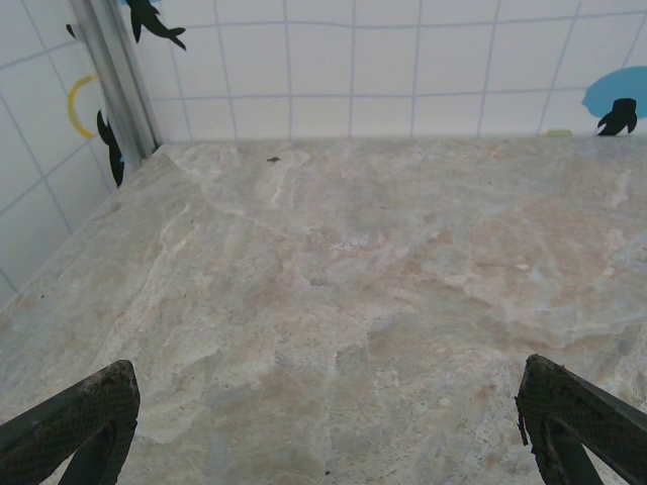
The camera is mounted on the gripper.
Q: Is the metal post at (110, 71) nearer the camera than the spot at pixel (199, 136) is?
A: Yes
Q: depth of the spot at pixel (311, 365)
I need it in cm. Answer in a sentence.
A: The spot at pixel (311, 365) is at a depth of 22.0 cm.
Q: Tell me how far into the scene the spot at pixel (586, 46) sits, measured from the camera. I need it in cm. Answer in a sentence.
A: The range from the camera to the spot at pixel (586, 46) is 40.9 cm.
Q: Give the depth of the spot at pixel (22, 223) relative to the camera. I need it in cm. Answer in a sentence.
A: The estimated depth of the spot at pixel (22, 223) from the camera is 34.7 cm.
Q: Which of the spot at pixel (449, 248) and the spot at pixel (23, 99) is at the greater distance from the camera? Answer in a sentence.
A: Between the spot at pixel (449, 248) and the spot at pixel (23, 99), the greater distance from the camera belongs to the spot at pixel (23, 99).
